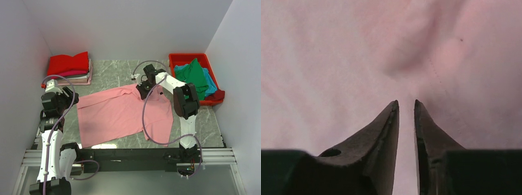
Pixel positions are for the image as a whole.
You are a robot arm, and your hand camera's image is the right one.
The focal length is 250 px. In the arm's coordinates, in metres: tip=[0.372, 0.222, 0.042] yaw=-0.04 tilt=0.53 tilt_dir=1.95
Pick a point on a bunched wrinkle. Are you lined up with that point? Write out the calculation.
Bunched wrinkle: pixel (409, 33)
Going straight down, the gripper lands at: (415, 89)
Offset right in the picture ≈ -0.002 m
Offset up in the picture ≈ 0.040 m
Picture right, in the arm's axes = (cos(yaw), sin(yaw)) = (cos(-0.04), sin(-0.04)) = (0.999, -0.040)
Picture up, in the arm's axes = (-sin(yaw), cos(yaw)) = (0.040, 0.999)
Move = offset right × picture right + offset up × picture up = -0.002 × (0.999, -0.040) + 0.040 × (0.040, 0.999) = (0.000, 0.040) m
Target = tip + move = (0.372, 0.222) + (0.000, 0.040) = (0.372, 0.262) m
Length of the move = √(0.000² + 0.040²) = 0.040 m
Lined up (within 0.02 m)? 0.040 ≥ 0.02, so no
